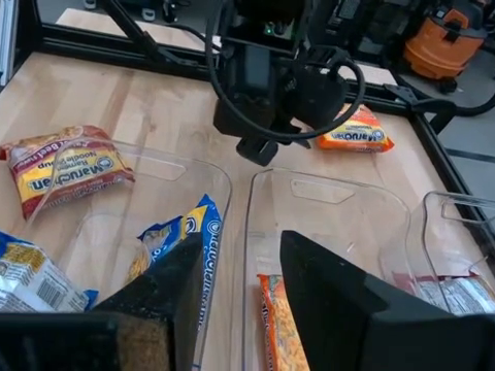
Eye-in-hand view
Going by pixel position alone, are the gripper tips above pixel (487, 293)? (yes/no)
Yes.
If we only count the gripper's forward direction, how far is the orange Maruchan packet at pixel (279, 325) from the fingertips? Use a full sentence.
In the gripper's forward direction, the gap from the tips to the orange Maruchan packet at pixel (279, 325) measures 152 mm.
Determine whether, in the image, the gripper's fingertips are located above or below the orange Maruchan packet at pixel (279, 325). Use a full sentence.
The gripper's fingertips appear above the orange Maruchan packet at pixel (279, 325) in the image.
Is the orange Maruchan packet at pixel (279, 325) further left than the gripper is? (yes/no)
No
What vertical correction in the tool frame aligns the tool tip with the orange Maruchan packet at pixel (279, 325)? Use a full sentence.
Aligning the fingers with the orange Maruchan packet at pixel (279, 325), as seen in the wrist camera, takes a vertical move of 176 mm down.
